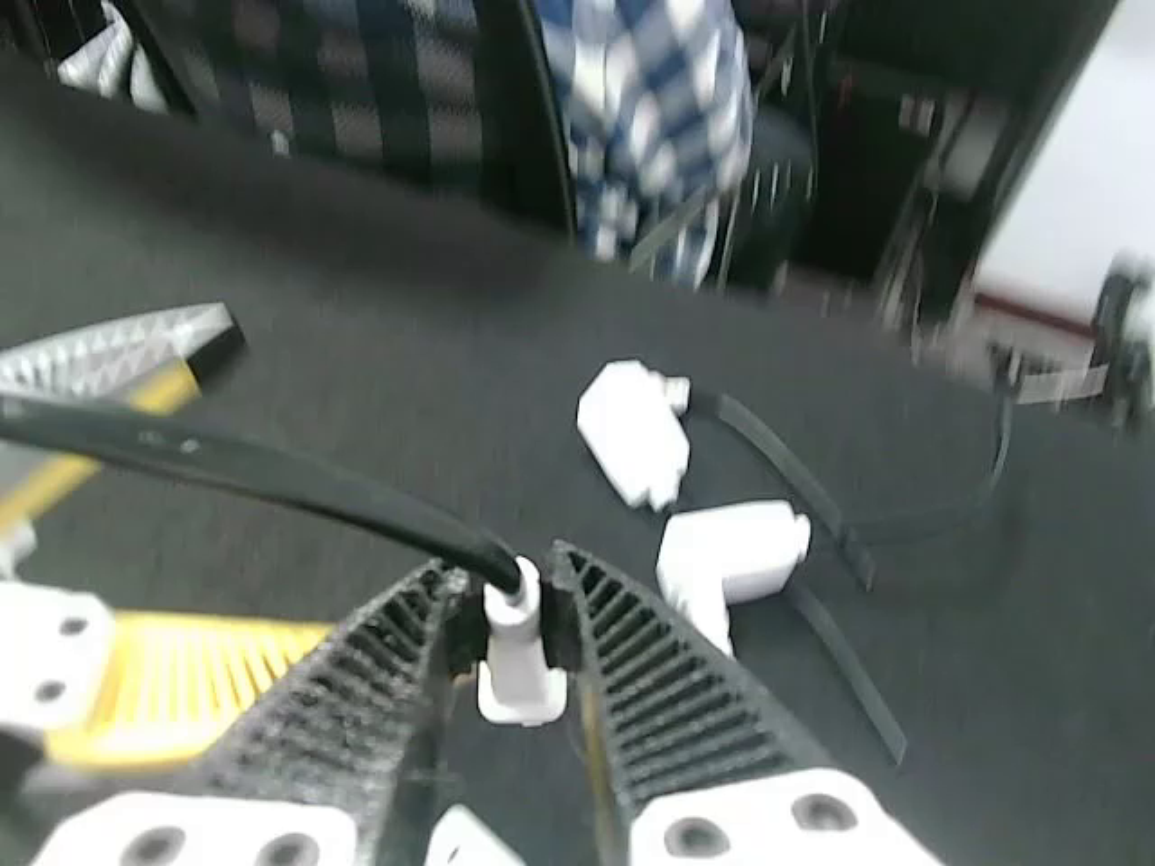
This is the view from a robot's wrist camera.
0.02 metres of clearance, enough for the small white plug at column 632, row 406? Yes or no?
no

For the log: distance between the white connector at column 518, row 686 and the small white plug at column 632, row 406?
Roughly 0.212 metres in a straight line.

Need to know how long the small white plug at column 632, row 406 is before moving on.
Looks like 0.062 metres.

